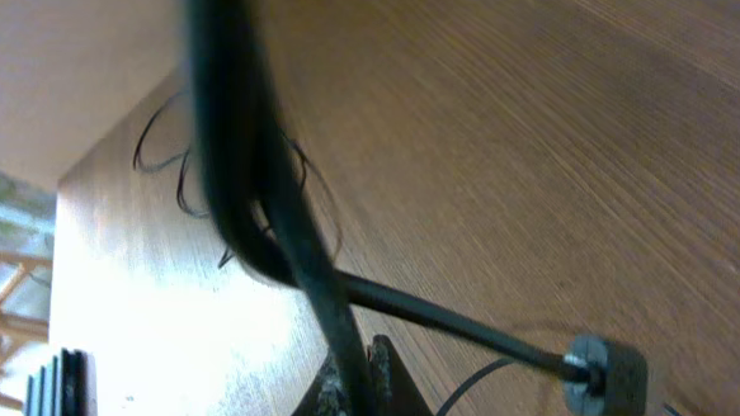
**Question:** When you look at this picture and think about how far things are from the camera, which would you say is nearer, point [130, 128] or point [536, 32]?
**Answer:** point [536, 32]

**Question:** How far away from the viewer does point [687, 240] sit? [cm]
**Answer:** 22.7

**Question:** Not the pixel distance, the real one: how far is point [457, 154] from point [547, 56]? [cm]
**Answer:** 10.4

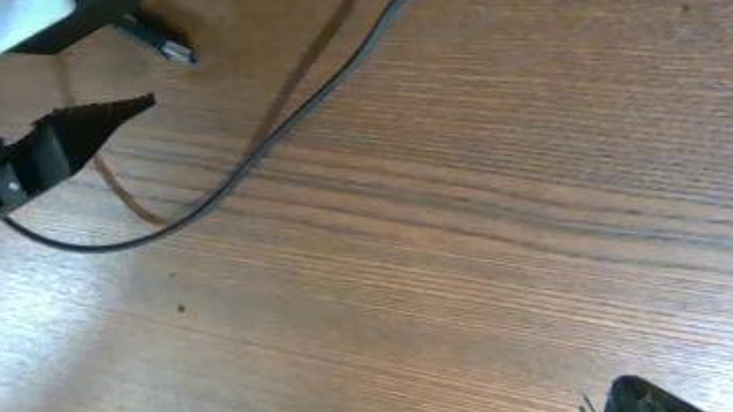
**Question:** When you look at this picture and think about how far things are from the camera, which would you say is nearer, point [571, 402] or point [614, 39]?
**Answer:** point [614, 39]

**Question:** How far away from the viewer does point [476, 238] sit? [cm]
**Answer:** 28.4

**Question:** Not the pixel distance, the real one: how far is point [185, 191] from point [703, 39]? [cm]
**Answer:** 22.5

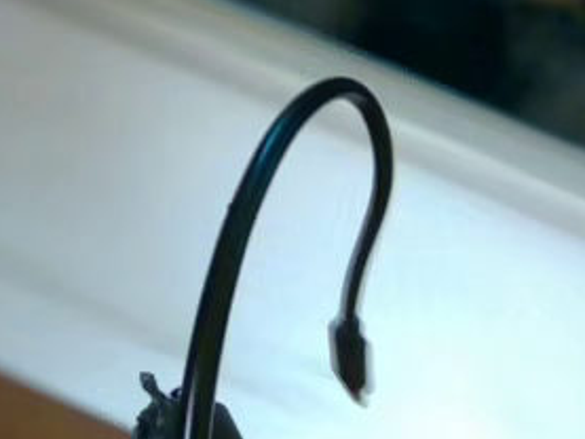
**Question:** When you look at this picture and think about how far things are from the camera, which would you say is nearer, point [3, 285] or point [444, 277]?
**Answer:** point [444, 277]

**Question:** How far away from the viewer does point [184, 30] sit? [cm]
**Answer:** 40.4

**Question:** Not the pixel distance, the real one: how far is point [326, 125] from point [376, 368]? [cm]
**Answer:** 19.7

